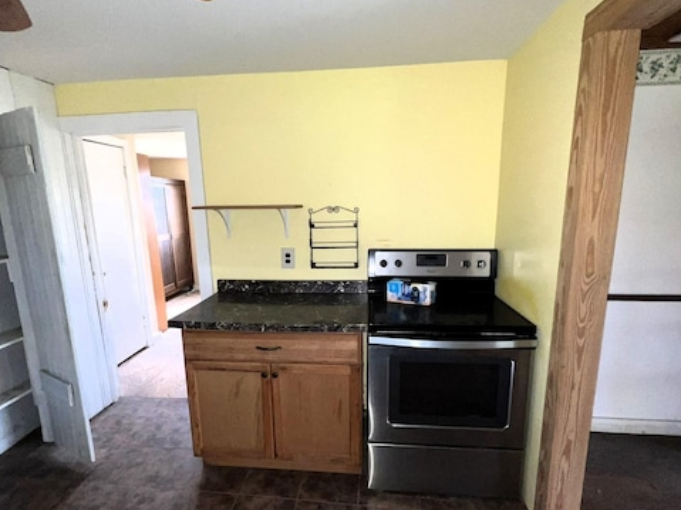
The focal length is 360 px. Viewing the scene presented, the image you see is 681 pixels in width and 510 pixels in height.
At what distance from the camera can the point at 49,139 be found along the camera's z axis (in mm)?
2146

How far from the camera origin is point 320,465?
1.86 m

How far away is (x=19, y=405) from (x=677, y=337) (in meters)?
4.04

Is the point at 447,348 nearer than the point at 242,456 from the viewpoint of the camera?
Yes

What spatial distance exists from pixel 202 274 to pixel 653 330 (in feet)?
9.00

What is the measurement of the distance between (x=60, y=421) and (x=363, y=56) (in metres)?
2.63

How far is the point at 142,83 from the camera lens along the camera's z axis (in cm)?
217

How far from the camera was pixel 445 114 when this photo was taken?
2075 mm

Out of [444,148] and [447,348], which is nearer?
[447,348]

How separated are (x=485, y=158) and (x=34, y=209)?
240 cm

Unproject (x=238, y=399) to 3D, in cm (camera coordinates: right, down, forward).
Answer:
(-53, 75, 183)

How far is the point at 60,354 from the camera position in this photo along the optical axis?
1939 millimetres

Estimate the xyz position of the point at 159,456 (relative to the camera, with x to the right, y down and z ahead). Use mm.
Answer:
(-1061, 1184, 2051)

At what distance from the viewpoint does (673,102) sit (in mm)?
2001

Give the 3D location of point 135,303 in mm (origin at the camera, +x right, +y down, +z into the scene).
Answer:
(-1944, 463, 3366)

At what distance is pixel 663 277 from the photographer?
2.12 meters

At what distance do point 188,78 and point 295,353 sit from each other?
1704 mm

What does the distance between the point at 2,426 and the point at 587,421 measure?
312 centimetres

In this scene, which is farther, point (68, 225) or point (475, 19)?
point (68, 225)

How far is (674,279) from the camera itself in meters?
2.12

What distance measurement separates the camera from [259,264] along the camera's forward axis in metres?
2.31
